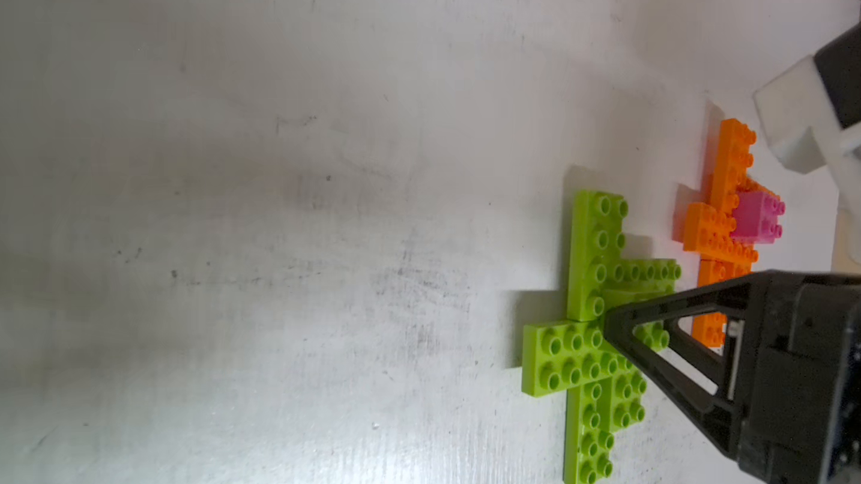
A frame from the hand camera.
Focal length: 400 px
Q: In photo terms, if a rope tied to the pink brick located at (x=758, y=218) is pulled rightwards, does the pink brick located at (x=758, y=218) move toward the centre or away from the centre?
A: Away from the centre
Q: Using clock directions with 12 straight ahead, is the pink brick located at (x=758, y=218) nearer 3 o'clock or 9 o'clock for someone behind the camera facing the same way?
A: 3 o'clock
